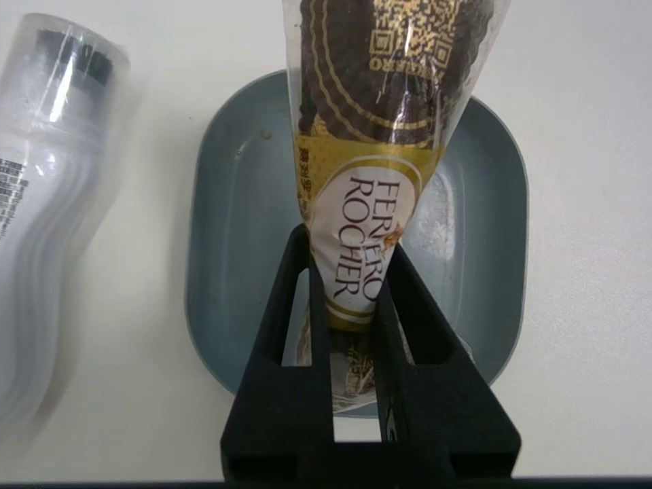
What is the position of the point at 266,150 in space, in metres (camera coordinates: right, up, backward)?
(-0.026, 0.042, -0.194)

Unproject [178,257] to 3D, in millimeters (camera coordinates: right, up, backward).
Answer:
(-64, -5, -186)

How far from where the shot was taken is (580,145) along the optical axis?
21.3 centimetres

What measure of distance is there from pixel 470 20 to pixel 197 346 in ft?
0.467

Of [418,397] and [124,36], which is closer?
[418,397]

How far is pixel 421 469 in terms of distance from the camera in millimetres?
63

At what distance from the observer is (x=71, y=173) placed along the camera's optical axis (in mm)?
156

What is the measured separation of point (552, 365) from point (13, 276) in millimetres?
224

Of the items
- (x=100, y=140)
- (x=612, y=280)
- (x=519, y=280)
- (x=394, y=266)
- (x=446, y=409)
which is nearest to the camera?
(x=446, y=409)

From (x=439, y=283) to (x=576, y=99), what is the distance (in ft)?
0.369

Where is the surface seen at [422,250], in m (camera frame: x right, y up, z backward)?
(0.043, -0.003, -0.200)

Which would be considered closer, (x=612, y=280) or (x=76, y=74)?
(x=76, y=74)

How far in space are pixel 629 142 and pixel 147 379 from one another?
0.249 metres

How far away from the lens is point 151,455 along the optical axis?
17.9cm

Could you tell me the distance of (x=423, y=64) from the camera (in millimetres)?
76

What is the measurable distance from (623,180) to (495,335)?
103mm

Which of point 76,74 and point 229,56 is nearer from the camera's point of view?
point 76,74

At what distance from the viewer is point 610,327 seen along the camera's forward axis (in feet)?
0.685

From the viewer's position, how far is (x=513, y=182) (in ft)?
0.640

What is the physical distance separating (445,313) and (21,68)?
0.192m

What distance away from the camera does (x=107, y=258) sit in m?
0.183

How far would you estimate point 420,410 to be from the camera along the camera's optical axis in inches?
2.94

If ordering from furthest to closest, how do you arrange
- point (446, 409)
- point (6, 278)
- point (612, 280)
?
1. point (612, 280)
2. point (6, 278)
3. point (446, 409)
